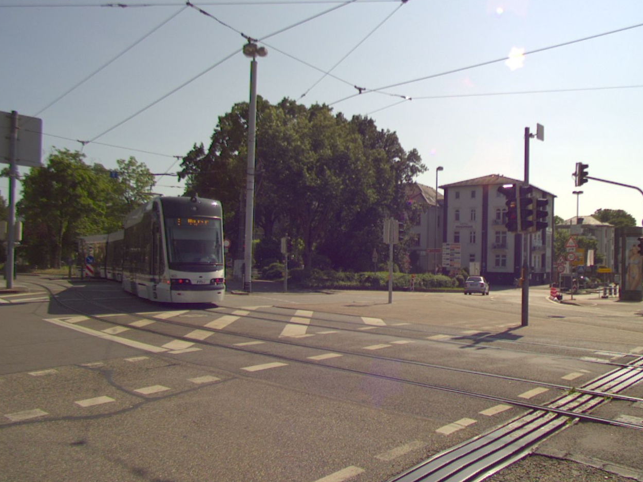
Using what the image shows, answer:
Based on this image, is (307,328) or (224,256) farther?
(224,256)

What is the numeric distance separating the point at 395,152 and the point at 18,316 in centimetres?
5062

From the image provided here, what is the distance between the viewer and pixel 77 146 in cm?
1712

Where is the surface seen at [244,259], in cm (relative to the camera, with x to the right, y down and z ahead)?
(-398, 97, 2773)

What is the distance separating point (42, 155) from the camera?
26.8 meters

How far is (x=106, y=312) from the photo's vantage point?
17.0 m

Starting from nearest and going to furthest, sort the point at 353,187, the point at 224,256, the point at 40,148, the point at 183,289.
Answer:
1. the point at 183,289
2. the point at 224,256
3. the point at 40,148
4. the point at 353,187

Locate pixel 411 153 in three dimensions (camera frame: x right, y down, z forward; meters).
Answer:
(10.97, -10.35, 61.51)

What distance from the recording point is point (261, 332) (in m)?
11.3

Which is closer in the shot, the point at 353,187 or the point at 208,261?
the point at 208,261

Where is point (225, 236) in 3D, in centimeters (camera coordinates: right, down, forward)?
(-310, -15, 1741)

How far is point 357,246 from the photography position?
55444 mm

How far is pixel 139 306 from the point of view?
19.9m

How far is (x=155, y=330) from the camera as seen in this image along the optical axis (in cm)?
1199

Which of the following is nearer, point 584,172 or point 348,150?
point 584,172

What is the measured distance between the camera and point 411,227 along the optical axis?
5969cm

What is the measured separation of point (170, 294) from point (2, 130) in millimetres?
15285

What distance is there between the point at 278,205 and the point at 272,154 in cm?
368

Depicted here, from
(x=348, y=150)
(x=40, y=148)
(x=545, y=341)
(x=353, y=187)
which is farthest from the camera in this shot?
(x=348, y=150)

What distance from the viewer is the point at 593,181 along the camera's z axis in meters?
19.3

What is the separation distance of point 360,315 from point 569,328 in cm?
592

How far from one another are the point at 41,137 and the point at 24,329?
16.9m

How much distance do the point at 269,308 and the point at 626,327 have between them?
11.9 m
